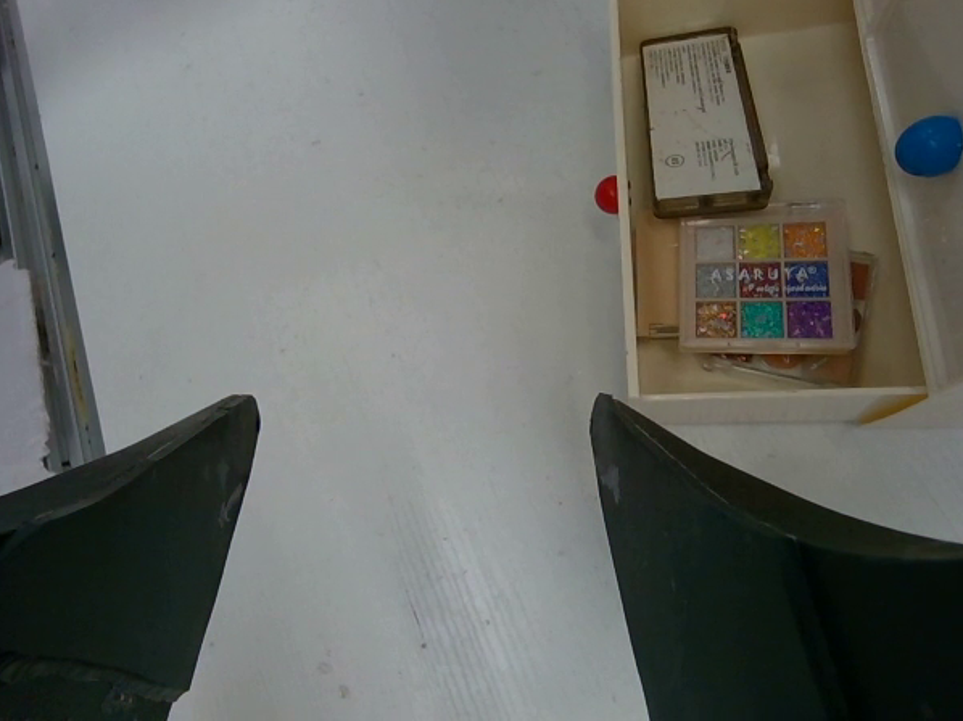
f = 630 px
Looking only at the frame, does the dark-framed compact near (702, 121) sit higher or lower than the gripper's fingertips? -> higher
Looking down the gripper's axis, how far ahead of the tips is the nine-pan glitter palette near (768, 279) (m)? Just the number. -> 0.122
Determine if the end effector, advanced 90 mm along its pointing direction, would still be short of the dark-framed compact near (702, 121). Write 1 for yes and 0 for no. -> 1
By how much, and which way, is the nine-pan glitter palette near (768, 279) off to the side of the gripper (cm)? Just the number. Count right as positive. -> +15.0
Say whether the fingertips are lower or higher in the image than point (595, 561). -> higher
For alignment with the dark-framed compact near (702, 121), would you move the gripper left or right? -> right
